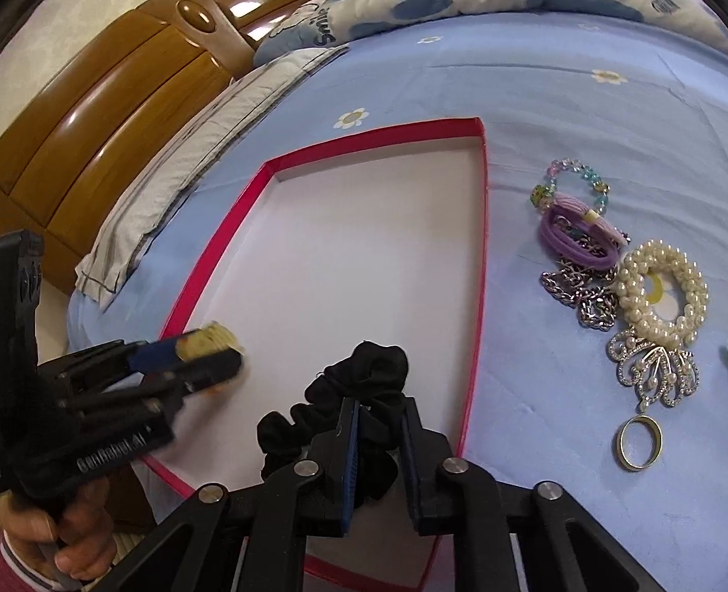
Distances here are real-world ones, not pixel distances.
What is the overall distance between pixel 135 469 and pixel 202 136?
542 millimetres

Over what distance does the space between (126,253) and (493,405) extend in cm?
53.9

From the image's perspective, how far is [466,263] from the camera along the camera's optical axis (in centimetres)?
16.7

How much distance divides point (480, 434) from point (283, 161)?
29.4 cm

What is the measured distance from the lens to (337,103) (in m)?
0.389

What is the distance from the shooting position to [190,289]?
22.6cm

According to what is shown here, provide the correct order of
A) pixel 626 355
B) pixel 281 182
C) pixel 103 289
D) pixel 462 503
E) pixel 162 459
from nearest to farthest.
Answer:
pixel 462 503
pixel 626 355
pixel 162 459
pixel 281 182
pixel 103 289

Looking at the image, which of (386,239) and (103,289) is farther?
(103,289)

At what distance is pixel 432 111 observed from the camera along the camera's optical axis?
0.279 meters

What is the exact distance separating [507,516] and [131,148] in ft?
3.318

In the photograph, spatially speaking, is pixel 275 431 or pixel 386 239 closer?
pixel 275 431

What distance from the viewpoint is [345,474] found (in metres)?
0.073

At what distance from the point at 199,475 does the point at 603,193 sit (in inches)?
12.49

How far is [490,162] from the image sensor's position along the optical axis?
208 mm

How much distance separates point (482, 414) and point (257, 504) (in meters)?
0.097

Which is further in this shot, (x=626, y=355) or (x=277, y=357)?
(x=277, y=357)

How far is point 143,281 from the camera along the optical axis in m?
0.354

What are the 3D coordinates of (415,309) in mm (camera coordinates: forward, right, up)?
(163, 27, -7)

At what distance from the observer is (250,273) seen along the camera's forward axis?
241 millimetres

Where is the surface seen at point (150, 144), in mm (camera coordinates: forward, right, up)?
(666, -604, 447)

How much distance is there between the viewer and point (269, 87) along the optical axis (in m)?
0.533

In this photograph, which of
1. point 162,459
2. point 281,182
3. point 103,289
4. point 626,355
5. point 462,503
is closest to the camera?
point 462,503

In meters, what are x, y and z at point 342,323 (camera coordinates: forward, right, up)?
(0.177, -0.012, -0.016)
